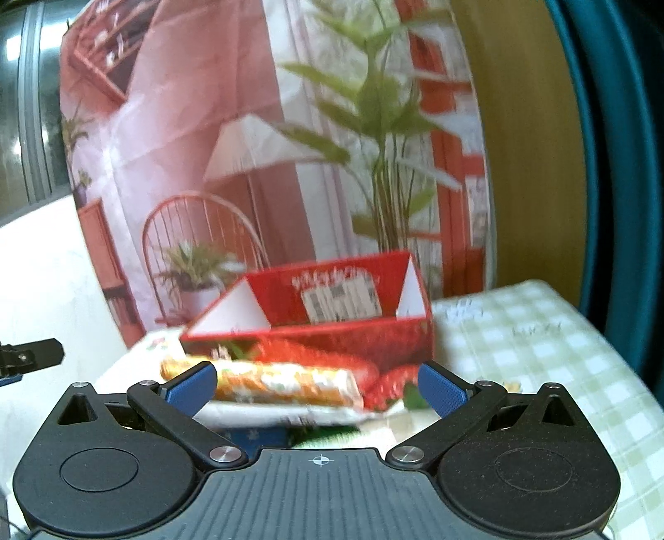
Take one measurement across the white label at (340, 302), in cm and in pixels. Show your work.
Real span ≈ 12.9 cm
Edge pixels: (307, 312), (376, 293)
Span in pixels = √((376 - 307)² + (312 - 293)²) = 72 px
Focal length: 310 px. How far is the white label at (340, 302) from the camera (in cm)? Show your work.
Depth = focal length · real span / span in pixels = 310 · 12.9 / 72 = 55.5 cm
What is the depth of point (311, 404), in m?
0.26
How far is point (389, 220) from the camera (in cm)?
63.9
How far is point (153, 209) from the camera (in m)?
0.73
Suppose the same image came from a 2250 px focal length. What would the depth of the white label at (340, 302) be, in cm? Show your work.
Depth = focal length · real span / span in pixels = 2250 · 12.9 / 72 = 403.1 cm
